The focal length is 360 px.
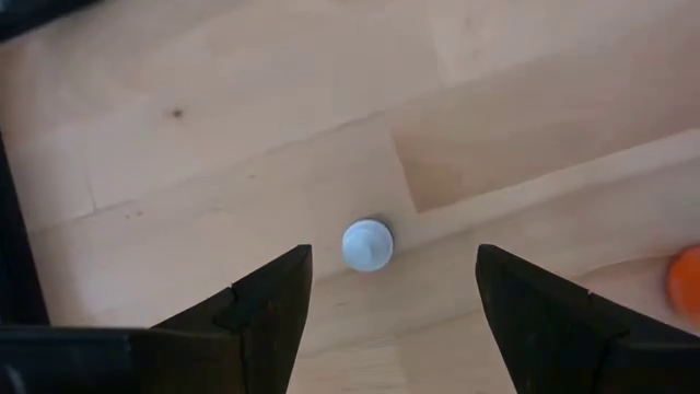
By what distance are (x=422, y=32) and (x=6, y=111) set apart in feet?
0.652

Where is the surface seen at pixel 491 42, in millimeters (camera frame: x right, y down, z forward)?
(57, -65, 145)

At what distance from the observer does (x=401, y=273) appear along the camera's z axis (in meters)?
0.149

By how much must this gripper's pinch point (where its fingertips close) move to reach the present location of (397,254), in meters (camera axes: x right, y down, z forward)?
(0.009, 0.003, 0.040)

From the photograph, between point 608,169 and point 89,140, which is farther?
point 89,140

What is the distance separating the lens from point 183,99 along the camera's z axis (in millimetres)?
159

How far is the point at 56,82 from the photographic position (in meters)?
0.166

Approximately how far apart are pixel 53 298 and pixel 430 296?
176mm

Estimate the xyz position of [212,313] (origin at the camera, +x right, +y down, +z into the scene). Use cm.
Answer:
(-2.5, 2.0, 6.3)

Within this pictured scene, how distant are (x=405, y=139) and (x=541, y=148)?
55 mm

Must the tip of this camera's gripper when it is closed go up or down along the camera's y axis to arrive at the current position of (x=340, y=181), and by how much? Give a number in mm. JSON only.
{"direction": "up", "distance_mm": 28}

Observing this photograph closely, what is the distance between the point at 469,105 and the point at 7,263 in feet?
0.724

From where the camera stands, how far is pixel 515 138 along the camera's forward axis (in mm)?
144

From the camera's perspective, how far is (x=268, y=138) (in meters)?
0.155

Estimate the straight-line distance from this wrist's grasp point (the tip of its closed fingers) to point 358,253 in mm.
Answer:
32

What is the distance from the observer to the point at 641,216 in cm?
13.9

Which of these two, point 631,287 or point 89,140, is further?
point 89,140

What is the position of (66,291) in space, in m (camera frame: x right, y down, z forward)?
(-0.136, 0.043, 0.166)

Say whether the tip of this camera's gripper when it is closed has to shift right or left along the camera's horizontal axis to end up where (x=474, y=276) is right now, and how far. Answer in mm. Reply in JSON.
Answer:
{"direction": "right", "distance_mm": 21}

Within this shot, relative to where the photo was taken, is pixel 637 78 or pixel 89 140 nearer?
pixel 637 78

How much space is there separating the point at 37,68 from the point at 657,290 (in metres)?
0.289

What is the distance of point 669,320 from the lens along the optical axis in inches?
5.42

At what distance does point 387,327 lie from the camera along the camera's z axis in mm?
150

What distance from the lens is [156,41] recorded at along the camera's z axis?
0.160 meters

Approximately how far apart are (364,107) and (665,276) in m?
0.137
